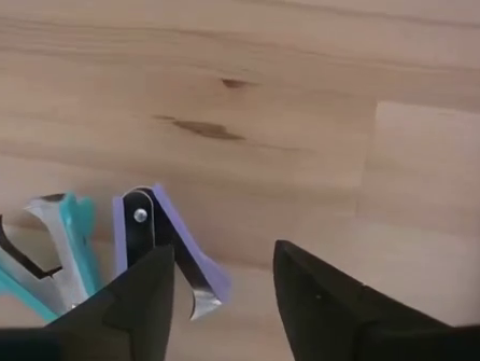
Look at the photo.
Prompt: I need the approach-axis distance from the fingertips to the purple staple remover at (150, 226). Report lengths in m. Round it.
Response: 0.02

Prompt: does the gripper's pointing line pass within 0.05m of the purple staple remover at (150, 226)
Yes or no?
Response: Yes

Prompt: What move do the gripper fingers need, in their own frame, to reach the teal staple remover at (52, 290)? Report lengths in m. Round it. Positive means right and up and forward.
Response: [-0.06, -0.02, 0.02]

